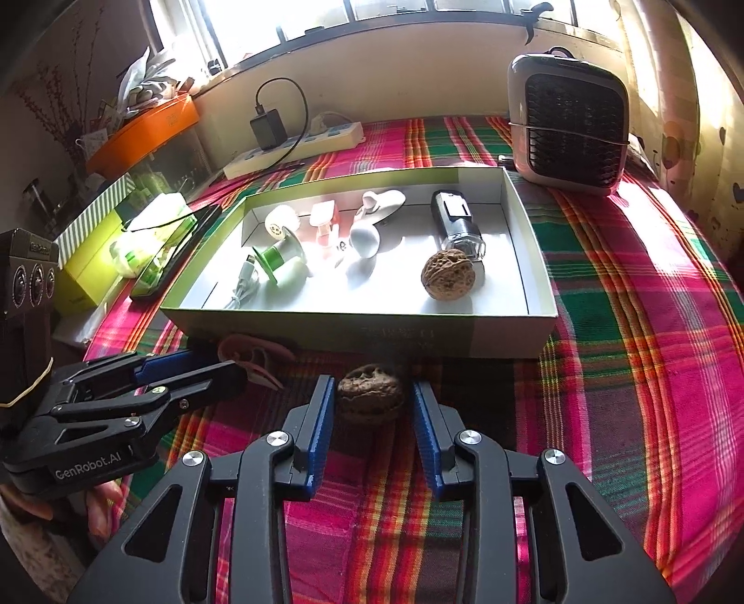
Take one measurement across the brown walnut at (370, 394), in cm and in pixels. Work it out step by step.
Physical size ≈ 2.6 cm
Opposite edges: (369, 364), (372, 425)
Apparent size = √((372 - 369)² + (425 - 364)²) = 61 px
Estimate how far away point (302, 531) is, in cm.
10.0
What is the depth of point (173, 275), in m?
0.265
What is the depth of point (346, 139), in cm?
36.7
